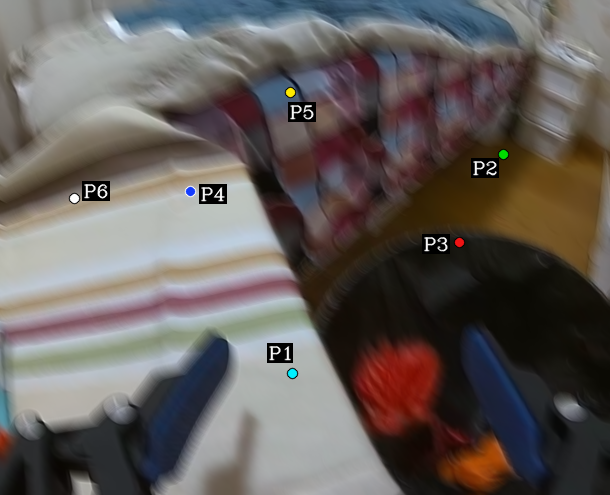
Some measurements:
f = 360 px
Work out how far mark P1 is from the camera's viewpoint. Mark P1 lies at roughly 14.3 centimeters from the camera.
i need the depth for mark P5 Mark P5 has a depth from the camera of 45.0 centimeters.
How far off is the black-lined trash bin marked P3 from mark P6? A string stretched from mark P6 to the black-lined trash bin marked P3 would measure 32.8 centimeters.
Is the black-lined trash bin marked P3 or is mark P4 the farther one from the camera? Given the black-lined trash bin marked P3 and mark P4, the farther one from the lens is the black-lined trash bin marked P3.
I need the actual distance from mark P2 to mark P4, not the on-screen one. Straight-line distance, mark P2 to mark P4: 159.4 centimeters.
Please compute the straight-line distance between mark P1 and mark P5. The Euclidean distance from mark P1 to mark P5 measures 40.2 centimeters.
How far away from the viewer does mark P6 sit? The range from the camera to mark P6 is 24.0 centimeters.
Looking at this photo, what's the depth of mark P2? Mark P2 lies at roughly 142.7 centimeters from the camera.
